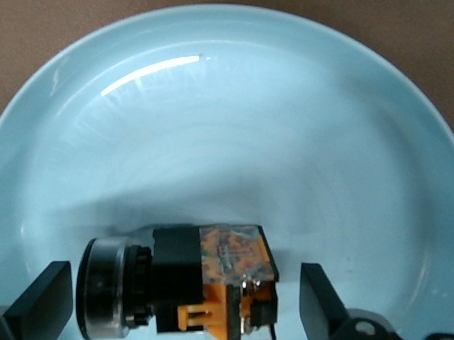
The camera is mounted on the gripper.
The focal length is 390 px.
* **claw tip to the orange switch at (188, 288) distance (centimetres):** 3.9
